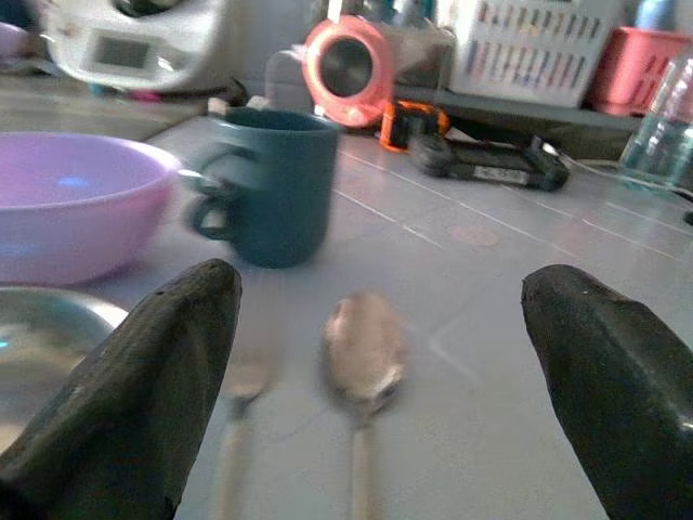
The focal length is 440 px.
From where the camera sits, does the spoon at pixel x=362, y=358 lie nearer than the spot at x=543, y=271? No
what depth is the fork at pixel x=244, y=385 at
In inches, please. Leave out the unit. 7.6
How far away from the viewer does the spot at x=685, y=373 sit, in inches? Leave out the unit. 2.4
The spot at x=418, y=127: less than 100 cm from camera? Yes
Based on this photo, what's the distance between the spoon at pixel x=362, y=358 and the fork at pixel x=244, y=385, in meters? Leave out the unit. 0.055
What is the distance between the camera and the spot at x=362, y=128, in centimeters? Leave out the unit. 70.6
